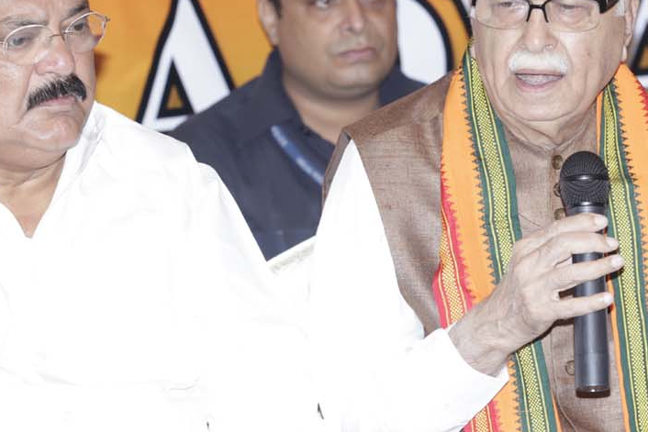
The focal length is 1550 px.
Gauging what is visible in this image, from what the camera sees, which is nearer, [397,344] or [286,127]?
[397,344]

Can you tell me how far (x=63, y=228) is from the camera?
3.32 meters

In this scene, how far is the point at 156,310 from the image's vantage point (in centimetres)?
332

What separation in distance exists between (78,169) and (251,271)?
1.41 feet

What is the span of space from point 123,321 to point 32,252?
0.24 metres

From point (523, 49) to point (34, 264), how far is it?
3.65 feet

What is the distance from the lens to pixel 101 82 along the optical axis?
16.8 feet

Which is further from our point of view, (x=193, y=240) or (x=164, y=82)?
(x=164, y=82)

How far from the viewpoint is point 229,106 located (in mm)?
5110

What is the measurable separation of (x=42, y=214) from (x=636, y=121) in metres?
1.32

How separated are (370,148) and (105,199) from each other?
0.58m

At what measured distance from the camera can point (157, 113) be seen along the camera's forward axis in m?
5.18

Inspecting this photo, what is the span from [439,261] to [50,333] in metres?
0.83

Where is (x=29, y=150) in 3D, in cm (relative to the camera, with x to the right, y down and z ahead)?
(-60, -13, 326)

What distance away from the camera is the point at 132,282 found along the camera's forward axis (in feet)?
10.9

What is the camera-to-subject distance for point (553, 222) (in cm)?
321

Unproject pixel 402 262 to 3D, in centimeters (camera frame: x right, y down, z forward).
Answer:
(17, 10, 334)

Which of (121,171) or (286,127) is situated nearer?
(121,171)

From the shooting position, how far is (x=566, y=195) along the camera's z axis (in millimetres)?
2910

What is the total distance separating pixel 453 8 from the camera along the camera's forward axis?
5.21 m

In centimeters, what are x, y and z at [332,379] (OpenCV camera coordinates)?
(2, 35, 329)
